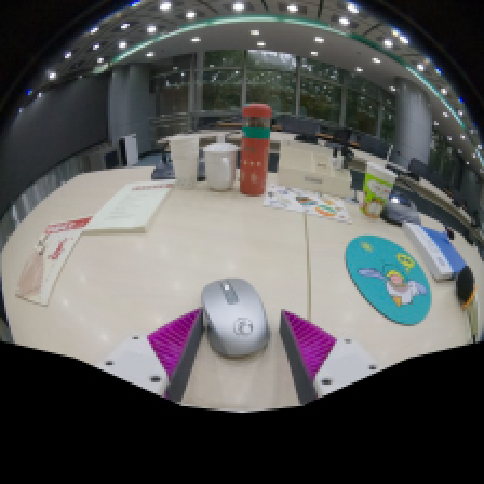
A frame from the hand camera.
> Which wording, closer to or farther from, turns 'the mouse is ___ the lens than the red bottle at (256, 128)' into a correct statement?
closer to
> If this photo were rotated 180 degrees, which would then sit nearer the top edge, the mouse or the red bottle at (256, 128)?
the mouse
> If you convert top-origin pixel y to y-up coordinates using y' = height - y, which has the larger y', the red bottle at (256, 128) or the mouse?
the red bottle
